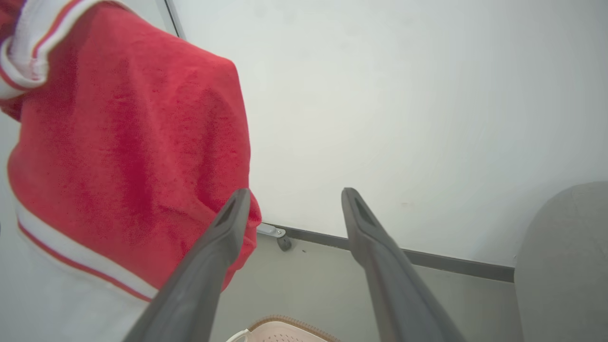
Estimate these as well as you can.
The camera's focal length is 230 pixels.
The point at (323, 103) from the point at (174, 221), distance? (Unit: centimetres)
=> around 52.5 centimetres
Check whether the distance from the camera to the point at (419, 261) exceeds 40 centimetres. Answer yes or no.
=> yes
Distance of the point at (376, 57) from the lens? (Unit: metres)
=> around 0.475 metres
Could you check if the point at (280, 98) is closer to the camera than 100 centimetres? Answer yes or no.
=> yes
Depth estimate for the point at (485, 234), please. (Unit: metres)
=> around 0.544 metres
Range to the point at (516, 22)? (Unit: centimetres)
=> around 34.4 centimetres
